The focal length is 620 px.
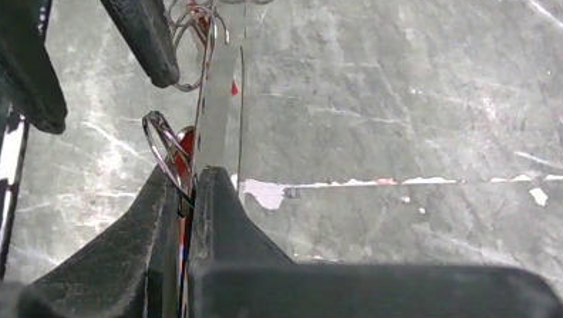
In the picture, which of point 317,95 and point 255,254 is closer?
point 255,254

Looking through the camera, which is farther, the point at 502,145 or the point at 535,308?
the point at 502,145

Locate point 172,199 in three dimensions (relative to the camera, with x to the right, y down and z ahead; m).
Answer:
(-0.021, 0.008, 0.118)

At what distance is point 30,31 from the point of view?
0.135 meters

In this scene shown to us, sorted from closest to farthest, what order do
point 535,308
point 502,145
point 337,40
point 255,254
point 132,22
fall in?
point 535,308 → point 255,254 → point 132,22 → point 502,145 → point 337,40

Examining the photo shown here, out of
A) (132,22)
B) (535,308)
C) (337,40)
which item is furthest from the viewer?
(337,40)

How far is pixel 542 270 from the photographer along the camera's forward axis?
28.8 centimetres

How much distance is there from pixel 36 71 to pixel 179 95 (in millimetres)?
198

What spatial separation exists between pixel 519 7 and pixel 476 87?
57 millimetres

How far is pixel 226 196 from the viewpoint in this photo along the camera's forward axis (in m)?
0.121

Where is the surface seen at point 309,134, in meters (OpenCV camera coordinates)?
(0.013, -0.013, 0.317)

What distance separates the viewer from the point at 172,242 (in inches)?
3.86

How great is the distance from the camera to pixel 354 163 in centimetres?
31.0

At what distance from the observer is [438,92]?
1.062 ft

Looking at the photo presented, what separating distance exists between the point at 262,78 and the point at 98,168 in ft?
0.322

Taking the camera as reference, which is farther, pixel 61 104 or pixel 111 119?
pixel 111 119

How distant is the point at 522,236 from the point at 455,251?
0.102ft

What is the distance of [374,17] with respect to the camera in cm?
34.3

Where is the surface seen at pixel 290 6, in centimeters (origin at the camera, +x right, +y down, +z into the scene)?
(0.5, -8.7, 34.8)

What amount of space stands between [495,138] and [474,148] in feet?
0.040

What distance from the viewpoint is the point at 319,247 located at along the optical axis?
0.964 ft

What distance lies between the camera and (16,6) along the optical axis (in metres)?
0.132
